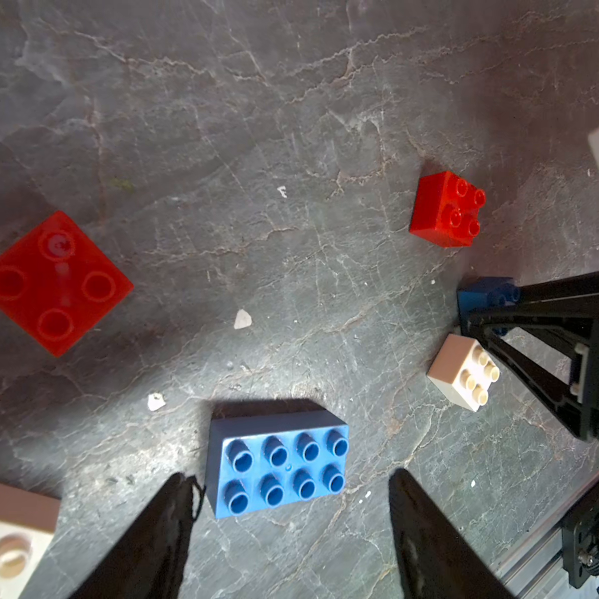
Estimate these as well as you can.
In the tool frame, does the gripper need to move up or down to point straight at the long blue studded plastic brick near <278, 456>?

down

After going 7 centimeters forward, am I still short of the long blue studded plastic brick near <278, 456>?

no

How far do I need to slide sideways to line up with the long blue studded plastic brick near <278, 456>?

left: 0.5 centimeters

